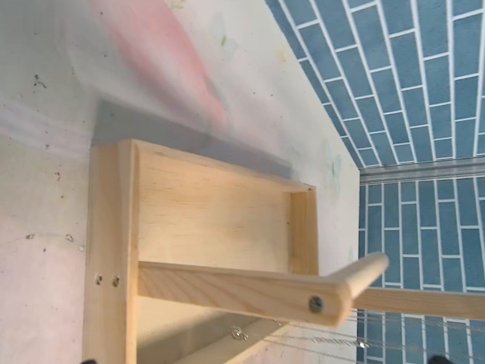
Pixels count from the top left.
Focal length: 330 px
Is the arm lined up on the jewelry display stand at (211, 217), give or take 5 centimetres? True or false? False
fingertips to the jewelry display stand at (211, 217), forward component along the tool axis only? 191 millimetres in the pointing direction.
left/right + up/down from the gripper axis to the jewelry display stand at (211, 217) It's 48 millimetres to the left and 80 millimetres down in the gripper's frame.
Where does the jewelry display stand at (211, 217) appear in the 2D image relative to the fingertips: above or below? The jewelry display stand at (211, 217) appears above the fingertips in the 2D image.
